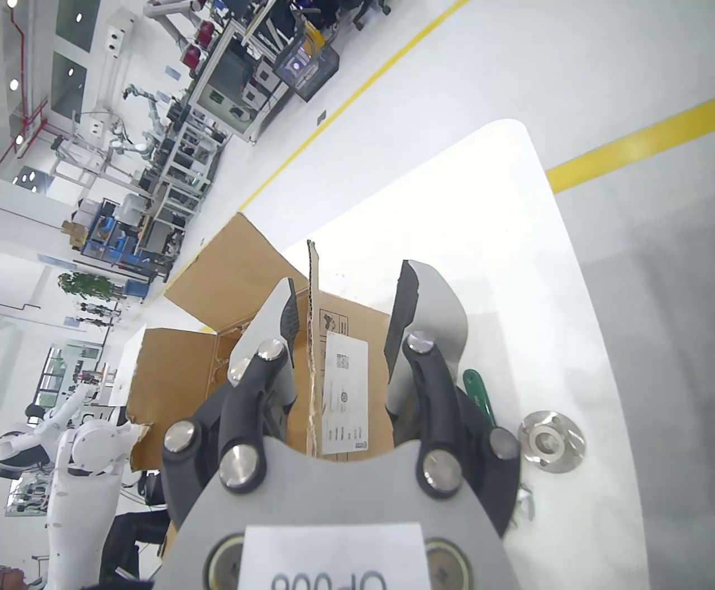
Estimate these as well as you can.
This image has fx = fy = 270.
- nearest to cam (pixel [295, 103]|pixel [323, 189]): pixel [323, 189]
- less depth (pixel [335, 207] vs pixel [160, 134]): pixel [335, 207]
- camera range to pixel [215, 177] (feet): 15.0
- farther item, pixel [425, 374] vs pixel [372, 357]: pixel [372, 357]
